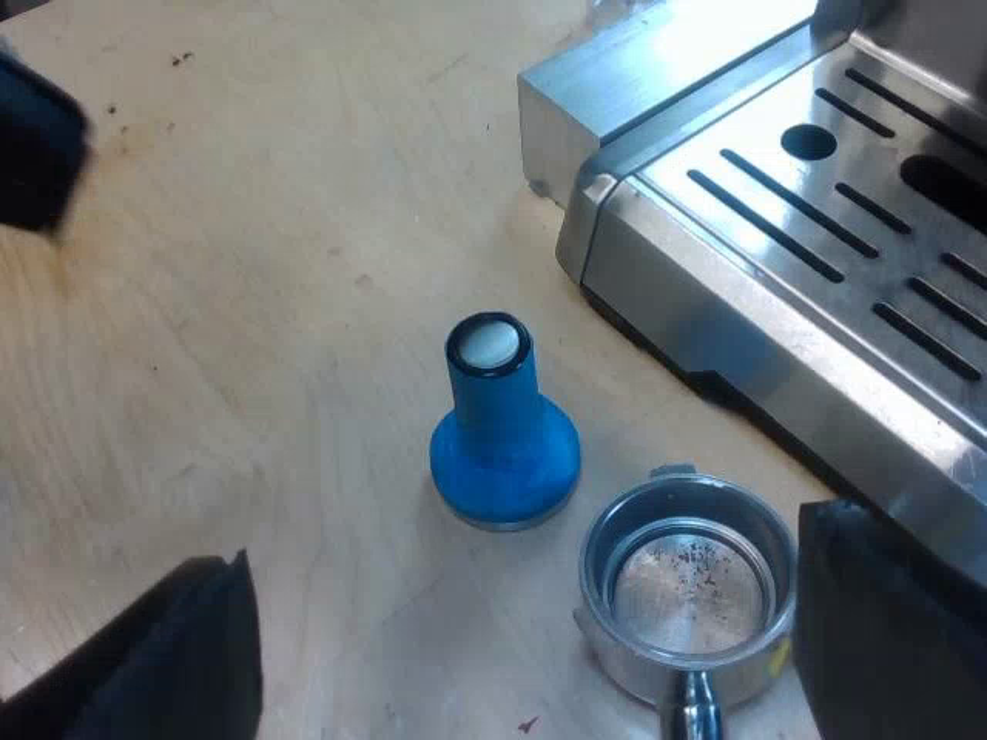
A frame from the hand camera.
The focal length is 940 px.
[request] Give me the width of the tamper, please. A rough figure will do.
[reply] 4 centimetres.
[request] Compute the depth of the tamper in camera coordinates. A rough figure will do.
[reply] 29 centimetres.
[request] Depth reading at the basket? A rough figure will do.
[reply] 28 centimetres.
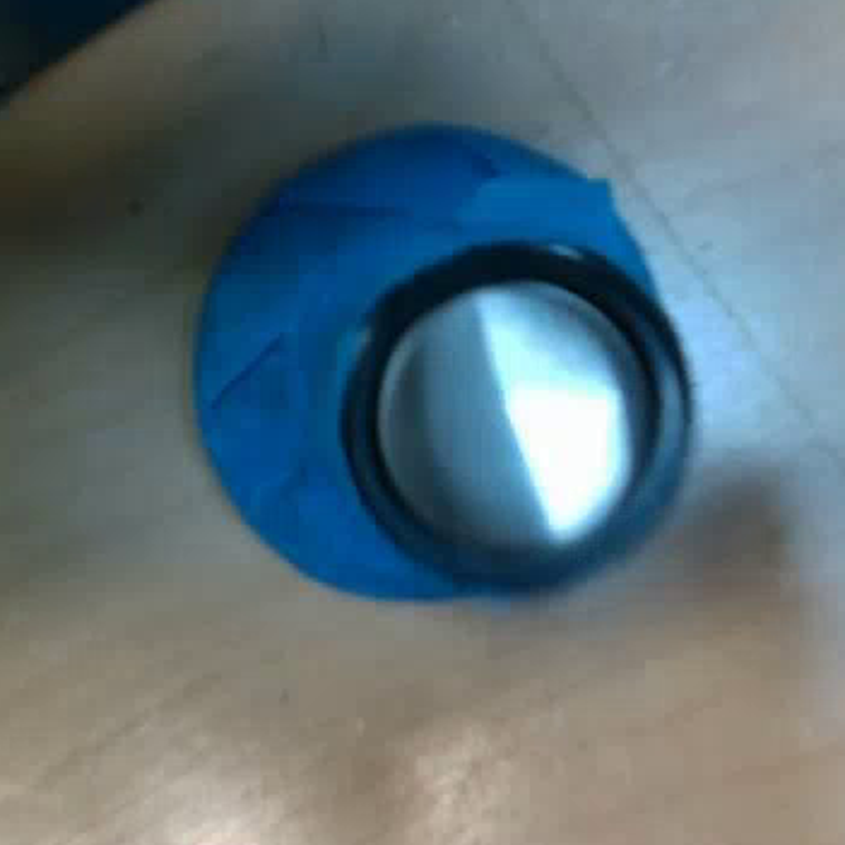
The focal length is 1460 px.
[request] Give me the width of the blue tamper, please. A rough figure will do.
[reply] 5 centimetres.
[request] Compute the depth of the blue tamper in camera coordinates. A rough figure will do.
[reply] 15 centimetres.
